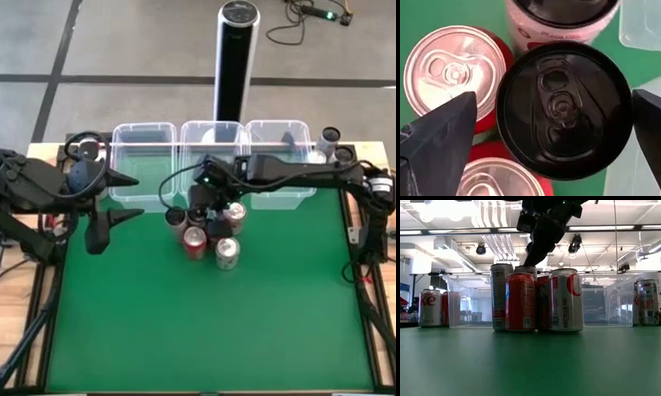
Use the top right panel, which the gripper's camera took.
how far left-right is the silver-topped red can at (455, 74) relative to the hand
5 centimetres to the left.
